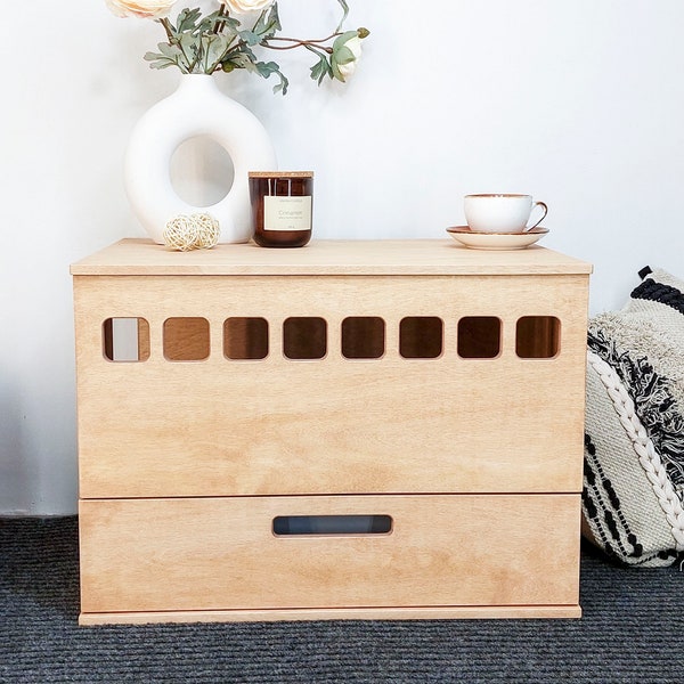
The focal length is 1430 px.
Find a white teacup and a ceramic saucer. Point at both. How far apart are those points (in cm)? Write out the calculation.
White teacup: pixel (501, 212), depth ~ 196.5 cm
Ceramic saucer: pixel (496, 238), depth ~ 194.9 cm
Gap across the image ~ 3.8 cm
Depth gap = 196.5 - 194.9 = 1.6 cm
Straight-line distance = sqrt(gap across the image**2 + depth gap**2) = sqrt(3.8**2 + 1.6**2) = 4.1 cm
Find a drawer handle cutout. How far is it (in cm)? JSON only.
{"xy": [331, 524], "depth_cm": 189.5}
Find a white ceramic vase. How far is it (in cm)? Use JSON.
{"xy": [180, 128], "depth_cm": 201.1}
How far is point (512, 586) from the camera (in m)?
1.88
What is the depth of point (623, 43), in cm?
221.8
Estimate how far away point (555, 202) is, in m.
2.25
